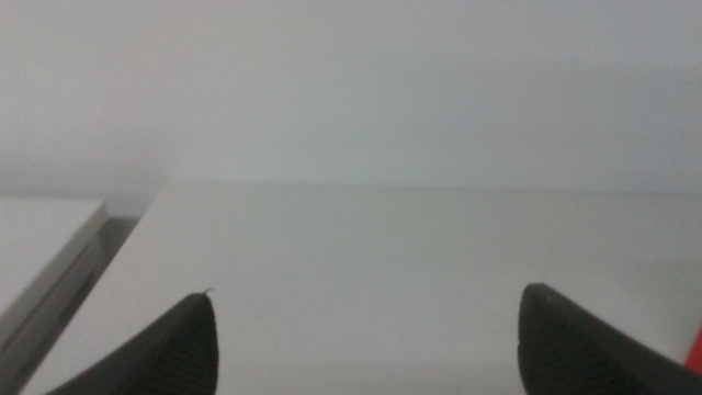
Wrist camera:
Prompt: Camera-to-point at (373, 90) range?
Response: 24.2 inches, roughly.

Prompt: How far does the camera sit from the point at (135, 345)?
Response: Somewhere near 3.6 inches.

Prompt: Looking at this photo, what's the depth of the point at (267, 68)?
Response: Somewhere near 23.4 inches.

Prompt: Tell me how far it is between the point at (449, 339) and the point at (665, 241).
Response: 12.2 inches or so.

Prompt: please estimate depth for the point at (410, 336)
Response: 16.1 inches.

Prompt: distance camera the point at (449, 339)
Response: I'd say 16.0 inches.

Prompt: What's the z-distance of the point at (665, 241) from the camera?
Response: The point at (665, 241) sits about 21.7 inches away.

